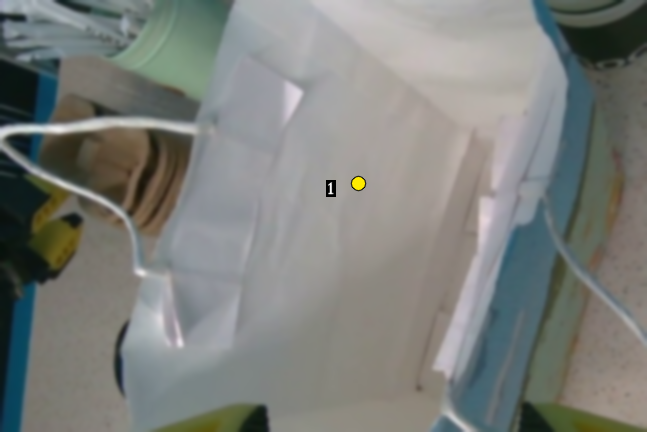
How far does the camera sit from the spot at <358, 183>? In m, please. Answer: 0.304 m.
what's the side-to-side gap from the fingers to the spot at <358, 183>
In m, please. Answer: Left 0.019 m.
